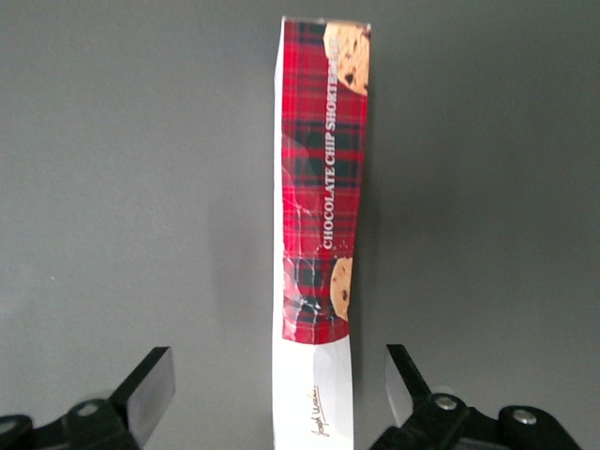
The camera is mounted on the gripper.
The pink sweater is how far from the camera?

I can't see the pink sweater here.

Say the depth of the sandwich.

I don't see the sandwich anywhere in the frame.

